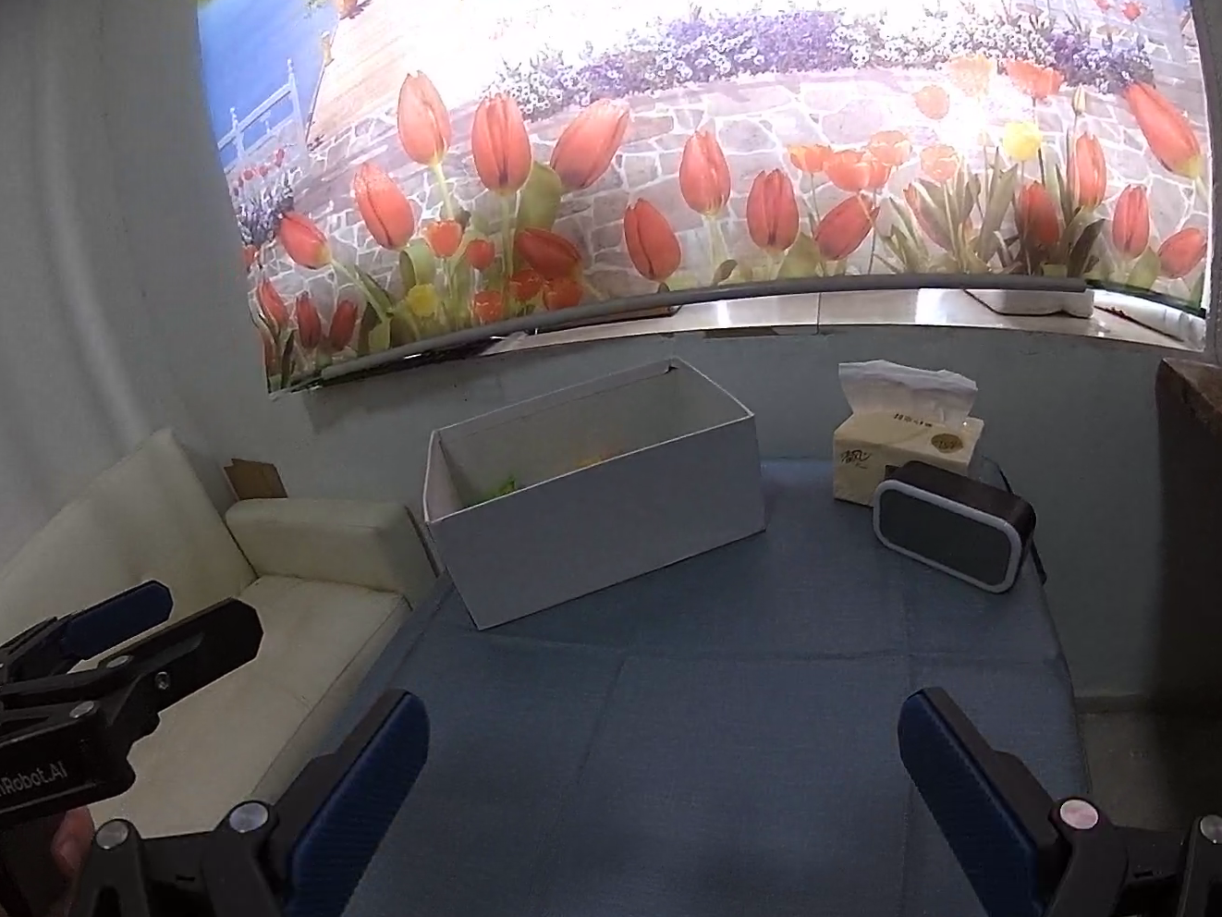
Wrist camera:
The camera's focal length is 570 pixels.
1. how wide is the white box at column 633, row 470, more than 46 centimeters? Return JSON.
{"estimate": false}
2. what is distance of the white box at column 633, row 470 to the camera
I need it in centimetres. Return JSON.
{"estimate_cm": 45.5}
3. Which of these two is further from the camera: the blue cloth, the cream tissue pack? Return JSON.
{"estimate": "cream tissue pack"}
